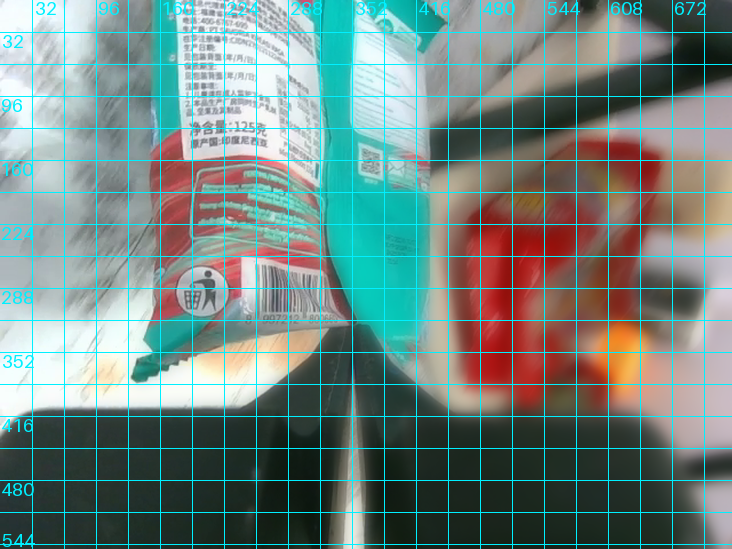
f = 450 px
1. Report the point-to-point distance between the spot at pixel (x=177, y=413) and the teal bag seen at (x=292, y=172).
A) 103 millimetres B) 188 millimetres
A
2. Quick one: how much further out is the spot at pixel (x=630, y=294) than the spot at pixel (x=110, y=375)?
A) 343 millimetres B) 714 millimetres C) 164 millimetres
C
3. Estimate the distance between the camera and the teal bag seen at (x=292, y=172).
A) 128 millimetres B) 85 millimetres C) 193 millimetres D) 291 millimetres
A
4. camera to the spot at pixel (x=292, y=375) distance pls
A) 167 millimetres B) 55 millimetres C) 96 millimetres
C
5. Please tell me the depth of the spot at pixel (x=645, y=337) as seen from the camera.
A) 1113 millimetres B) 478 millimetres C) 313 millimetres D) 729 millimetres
D
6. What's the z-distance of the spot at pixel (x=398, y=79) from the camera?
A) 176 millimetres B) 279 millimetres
A
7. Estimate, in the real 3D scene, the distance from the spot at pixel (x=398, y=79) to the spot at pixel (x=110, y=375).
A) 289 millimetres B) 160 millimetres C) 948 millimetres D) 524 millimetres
B
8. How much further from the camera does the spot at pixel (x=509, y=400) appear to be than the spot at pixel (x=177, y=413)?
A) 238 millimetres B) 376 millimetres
B
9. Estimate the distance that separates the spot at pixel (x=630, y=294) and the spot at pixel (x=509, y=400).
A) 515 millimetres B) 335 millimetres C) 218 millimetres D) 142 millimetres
D
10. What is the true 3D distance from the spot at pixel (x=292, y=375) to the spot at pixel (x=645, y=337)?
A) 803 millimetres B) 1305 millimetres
A
